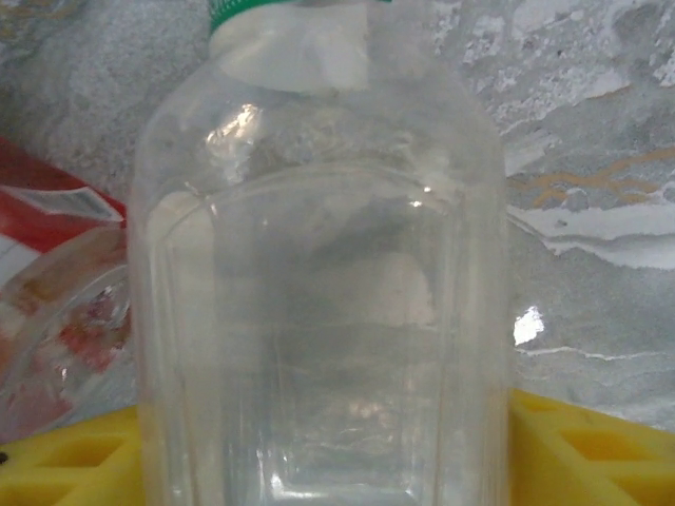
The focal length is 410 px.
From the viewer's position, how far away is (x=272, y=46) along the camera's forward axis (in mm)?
100

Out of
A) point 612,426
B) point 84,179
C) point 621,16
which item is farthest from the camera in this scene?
point 84,179

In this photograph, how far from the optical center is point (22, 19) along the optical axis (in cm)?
10.5

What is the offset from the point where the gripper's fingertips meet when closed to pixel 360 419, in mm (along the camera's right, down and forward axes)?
(5, 8, 16)

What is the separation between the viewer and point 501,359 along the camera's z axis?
0.353 feet

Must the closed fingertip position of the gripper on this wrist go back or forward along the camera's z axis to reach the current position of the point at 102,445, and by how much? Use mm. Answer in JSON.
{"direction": "back", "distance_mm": 22}

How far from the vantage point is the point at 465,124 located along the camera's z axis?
0.323ft

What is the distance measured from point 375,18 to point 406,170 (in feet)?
0.119

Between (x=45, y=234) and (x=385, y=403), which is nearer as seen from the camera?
(x=45, y=234)

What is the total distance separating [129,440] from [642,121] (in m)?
0.125

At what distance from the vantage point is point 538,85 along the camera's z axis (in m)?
0.096

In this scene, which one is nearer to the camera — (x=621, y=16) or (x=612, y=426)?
(x=612, y=426)

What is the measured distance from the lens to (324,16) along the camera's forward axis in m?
0.098

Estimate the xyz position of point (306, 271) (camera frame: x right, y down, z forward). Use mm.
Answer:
(-8, 5, 108)

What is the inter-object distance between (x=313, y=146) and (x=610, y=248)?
0.078 meters

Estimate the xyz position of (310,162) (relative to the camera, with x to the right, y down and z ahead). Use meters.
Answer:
(-0.007, -0.023, 0.103)

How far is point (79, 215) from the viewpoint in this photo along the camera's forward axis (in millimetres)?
81

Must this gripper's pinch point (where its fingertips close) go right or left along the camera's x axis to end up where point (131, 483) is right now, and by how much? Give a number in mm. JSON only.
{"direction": "left", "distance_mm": 32}

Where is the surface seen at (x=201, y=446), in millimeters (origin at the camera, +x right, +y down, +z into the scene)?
(-30, 42, 89)

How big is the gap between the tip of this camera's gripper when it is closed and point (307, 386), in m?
0.019

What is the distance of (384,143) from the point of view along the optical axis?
0.101 metres

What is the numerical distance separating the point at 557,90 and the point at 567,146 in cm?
1.3

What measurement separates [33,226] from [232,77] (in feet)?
0.189

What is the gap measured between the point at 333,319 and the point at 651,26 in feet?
0.327

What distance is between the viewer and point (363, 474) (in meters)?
0.108

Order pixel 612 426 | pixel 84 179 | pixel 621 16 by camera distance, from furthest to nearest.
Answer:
1. pixel 84 179
2. pixel 621 16
3. pixel 612 426
